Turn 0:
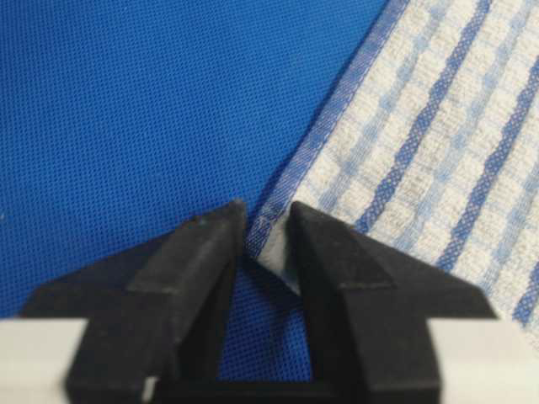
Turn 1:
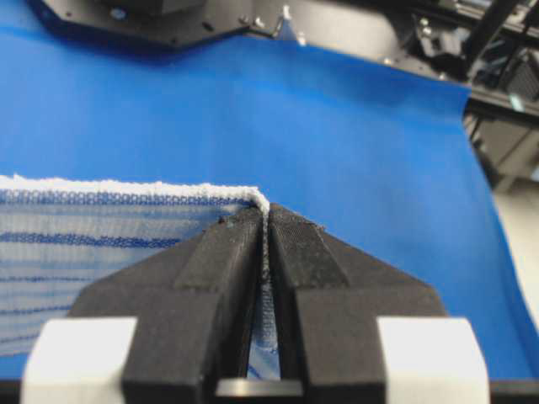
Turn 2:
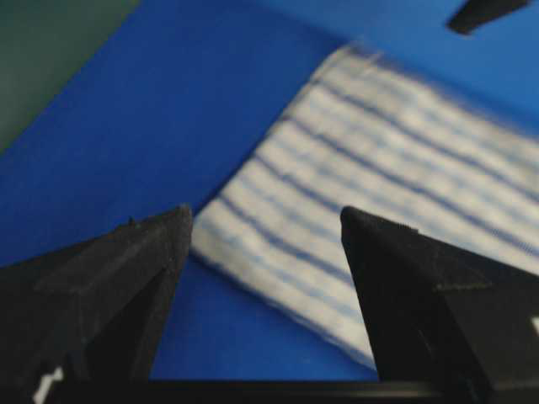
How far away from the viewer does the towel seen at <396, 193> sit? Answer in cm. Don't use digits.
Twenty-four centimetres.
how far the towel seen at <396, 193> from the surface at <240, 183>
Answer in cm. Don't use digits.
Seven centimetres.
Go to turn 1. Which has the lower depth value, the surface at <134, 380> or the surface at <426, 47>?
The surface at <134, 380>.
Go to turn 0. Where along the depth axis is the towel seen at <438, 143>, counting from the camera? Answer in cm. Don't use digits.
Seventeen centimetres.
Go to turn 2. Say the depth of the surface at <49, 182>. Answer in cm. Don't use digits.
Twenty-four centimetres.
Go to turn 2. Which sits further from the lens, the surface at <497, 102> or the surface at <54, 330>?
The surface at <497, 102>.
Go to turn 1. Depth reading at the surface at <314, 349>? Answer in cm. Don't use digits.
Eight centimetres.
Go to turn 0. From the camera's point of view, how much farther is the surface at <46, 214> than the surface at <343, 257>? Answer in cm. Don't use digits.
Five centimetres.
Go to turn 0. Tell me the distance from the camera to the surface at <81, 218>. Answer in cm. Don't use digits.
Sixteen centimetres.
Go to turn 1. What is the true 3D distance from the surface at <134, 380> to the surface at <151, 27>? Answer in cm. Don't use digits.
Forty centimetres.
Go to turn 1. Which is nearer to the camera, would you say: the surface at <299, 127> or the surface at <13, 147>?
The surface at <13, 147>.
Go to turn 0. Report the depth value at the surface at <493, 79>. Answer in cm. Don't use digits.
Eighteen centimetres.
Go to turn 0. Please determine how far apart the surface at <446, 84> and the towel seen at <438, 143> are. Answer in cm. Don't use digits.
Two centimetres.
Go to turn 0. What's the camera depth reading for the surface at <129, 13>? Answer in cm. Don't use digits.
Eighteen centimetres.
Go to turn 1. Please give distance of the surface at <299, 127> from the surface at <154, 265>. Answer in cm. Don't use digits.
Thirty-four centimetres.
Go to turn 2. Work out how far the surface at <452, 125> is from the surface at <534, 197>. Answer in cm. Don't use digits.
Five centimetres.
